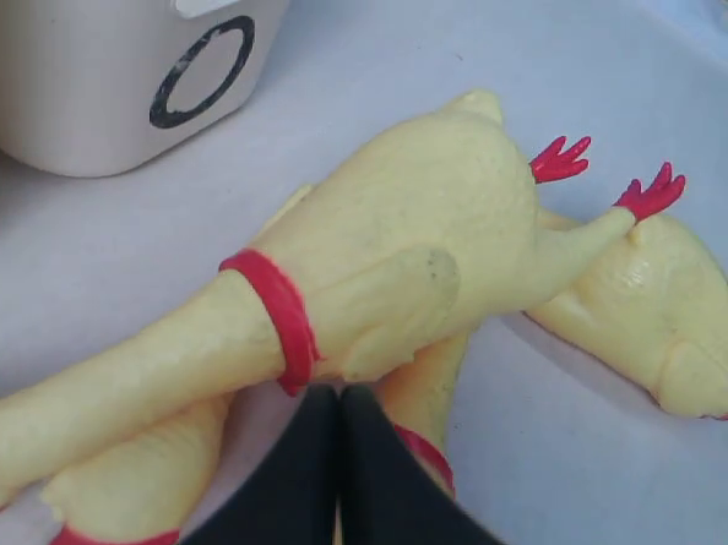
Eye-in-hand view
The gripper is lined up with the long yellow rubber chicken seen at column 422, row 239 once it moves 1.1 in to the right and 0.4 in up.
